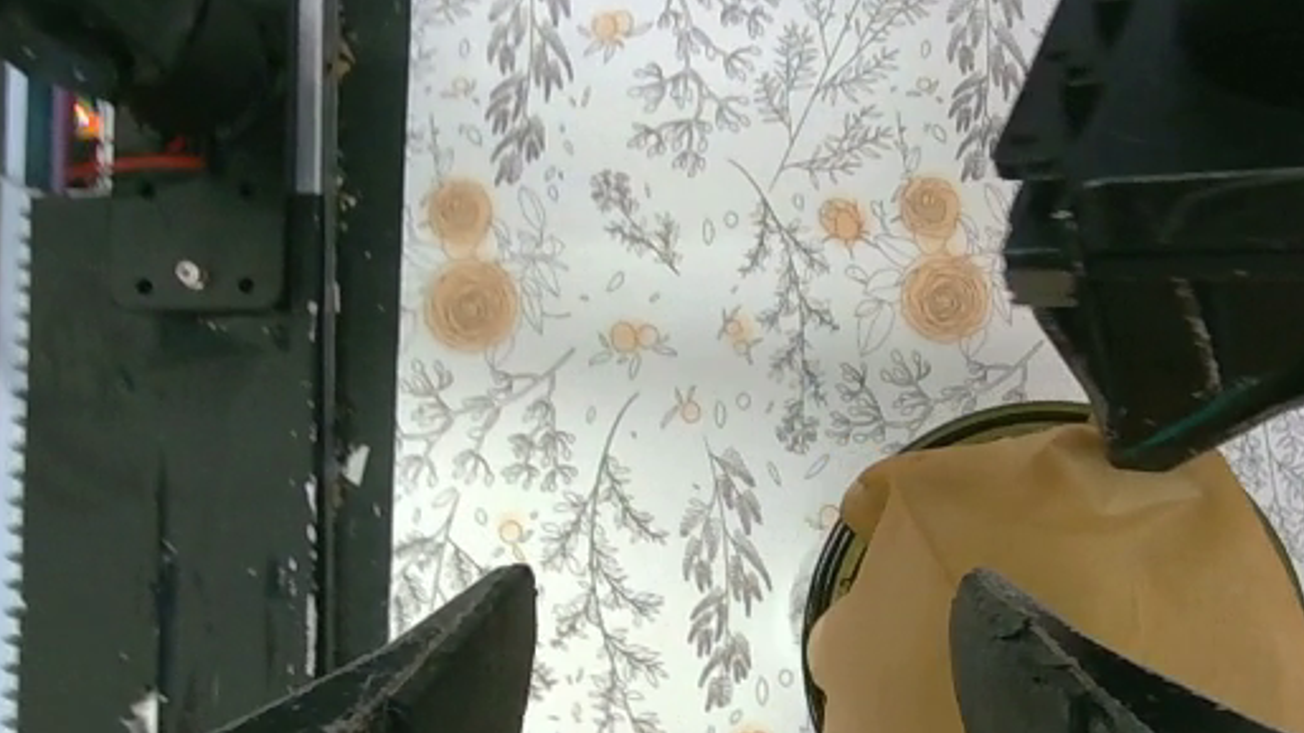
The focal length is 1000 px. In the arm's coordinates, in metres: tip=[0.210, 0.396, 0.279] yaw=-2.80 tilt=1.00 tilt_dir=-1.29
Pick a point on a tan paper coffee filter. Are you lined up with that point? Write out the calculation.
Tan paper coffee filter: at (1160, 561)
Where the gripper would land if lowered vertically: (684, 591)
Gap right in the picture ~ 0.090 m
Gap up in the picture ~ 0.005 m
Picture right, in the arm's axes = (cos(yaw), sin(yaw)) = (cos(-2.80), sin(-2.80)) = (-0.942, -0.335)
Picture up, in the arm's axes = (-sin(yaw), cos(yaw)) = (0.335, -0.942)
Move = gap right * picture right + gap up * picture up = 0.090 * (-0.942, -0.335) + 0.005 * (0.335, -0.942) = (-0.083, -0.035) m
Goal = tip + move = (0.210, 0.396) + (-0.083, -0.035) = (0.127, 0.361) m
Length of the move = sqrt((-0.083)**2 + (-0.035)**2) = 0.090 m
Lined up (within 0.02 m)? 0.090 >= 0.02, so no
